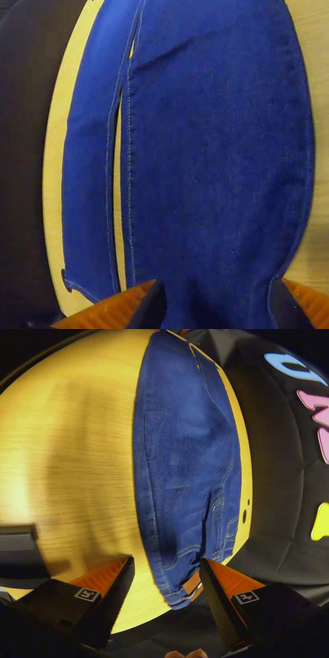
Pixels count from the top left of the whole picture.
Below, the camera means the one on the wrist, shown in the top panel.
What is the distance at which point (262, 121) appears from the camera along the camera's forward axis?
5.95 inches

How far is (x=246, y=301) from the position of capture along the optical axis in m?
0.142

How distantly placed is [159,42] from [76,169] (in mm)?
212

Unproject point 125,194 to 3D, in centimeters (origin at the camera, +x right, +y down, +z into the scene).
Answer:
(-3.9, 3.4, 25.1)

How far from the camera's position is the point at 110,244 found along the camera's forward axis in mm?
272

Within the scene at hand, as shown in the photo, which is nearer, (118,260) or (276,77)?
(276,77)

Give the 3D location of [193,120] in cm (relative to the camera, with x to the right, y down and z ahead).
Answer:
(2.2, -3.9, 19.5)

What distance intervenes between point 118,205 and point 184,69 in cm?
16.4

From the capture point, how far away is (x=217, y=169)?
0.567ft

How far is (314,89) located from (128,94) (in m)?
0.193

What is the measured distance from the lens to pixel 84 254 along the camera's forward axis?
31.8 centimetres

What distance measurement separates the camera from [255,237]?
0.146m

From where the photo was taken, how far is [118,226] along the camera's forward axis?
0.846 feet

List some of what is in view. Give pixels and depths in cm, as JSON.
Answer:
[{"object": "jeans", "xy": [207, 142], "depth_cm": 18.2}]

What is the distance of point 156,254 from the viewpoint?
0.689 feet

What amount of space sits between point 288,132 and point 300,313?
0.376ft

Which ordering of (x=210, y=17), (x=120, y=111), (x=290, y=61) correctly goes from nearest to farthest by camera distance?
(x=290, y=61)
(x=210, y=17)
(x=120, y=111)

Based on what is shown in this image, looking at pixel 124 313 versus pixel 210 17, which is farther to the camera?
pixel 210 17
